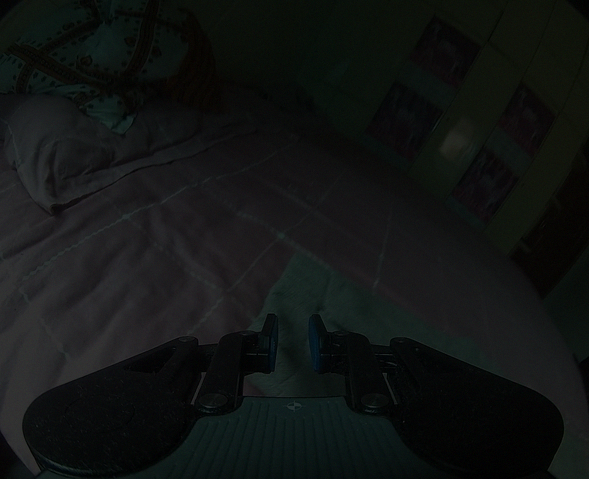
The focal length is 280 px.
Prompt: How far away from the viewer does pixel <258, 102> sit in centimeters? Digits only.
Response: 78.3

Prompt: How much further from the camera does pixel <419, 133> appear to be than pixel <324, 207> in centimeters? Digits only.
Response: 107.8

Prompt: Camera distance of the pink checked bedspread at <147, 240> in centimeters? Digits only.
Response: 25.3

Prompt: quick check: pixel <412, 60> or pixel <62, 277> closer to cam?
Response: pixel <62, 277>

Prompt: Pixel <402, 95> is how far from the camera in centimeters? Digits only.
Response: 149.9

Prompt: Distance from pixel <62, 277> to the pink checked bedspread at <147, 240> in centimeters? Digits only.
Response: 10.0

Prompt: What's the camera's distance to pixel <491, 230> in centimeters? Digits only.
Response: 170.6

